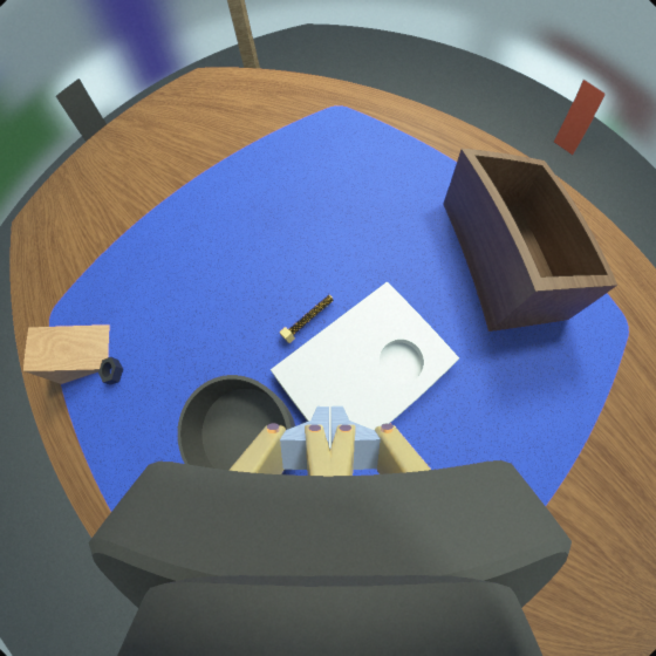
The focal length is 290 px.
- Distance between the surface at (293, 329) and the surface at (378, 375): 6.1 cm
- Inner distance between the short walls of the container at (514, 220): 10.5 cm
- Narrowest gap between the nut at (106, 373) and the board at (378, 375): 12.9 cm
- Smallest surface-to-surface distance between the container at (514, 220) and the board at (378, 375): 3.6 cm
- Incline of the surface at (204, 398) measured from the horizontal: 86°
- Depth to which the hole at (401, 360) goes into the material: 0.7 cm
